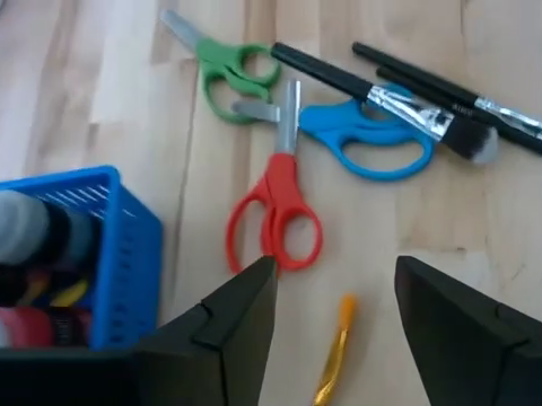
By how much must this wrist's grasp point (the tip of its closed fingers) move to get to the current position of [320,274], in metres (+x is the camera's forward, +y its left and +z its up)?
(0.089, -0.006, -0.019)

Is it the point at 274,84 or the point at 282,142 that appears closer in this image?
the point at 282,142

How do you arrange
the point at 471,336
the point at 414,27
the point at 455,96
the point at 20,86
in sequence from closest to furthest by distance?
the point at 471,336
the point at 455,96
the point at 414,27
the point at 20,86

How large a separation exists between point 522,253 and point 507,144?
0.058m

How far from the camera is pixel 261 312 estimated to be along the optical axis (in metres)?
0.082

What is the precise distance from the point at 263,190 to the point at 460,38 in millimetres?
148

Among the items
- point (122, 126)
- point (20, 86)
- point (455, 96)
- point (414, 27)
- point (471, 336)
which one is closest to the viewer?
point (471, 336)

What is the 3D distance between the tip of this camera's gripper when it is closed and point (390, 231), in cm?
9.4

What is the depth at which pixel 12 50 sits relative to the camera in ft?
1.120

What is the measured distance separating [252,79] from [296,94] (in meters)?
0.036

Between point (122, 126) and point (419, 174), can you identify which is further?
point (122, 126)

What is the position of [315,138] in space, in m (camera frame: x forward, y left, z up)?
(0.213, -0.027, 0.038)

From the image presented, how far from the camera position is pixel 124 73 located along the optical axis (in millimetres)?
289

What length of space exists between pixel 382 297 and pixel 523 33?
171 millimetres

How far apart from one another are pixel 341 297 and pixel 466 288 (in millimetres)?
114

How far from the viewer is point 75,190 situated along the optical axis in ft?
0.670

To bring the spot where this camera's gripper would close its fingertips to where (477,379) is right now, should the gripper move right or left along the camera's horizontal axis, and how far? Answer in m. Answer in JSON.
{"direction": "right", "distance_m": 0.017}

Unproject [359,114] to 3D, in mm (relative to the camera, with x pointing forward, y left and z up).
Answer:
(206, -51, 51)

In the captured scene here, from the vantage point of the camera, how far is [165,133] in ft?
0.852

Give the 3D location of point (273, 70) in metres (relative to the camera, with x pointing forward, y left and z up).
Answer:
(0.238, -0.002, 0.086)

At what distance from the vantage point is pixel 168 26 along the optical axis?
0.943 ft

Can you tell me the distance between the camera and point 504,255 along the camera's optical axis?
16.9 cm

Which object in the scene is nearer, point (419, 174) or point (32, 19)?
point (419, 174)

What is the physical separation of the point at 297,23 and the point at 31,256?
209 millimetres

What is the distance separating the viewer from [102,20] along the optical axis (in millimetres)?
315

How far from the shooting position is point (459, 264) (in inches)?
6.88

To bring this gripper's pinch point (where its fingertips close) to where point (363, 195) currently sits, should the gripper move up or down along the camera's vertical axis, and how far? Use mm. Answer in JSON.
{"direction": "up", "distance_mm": 24}
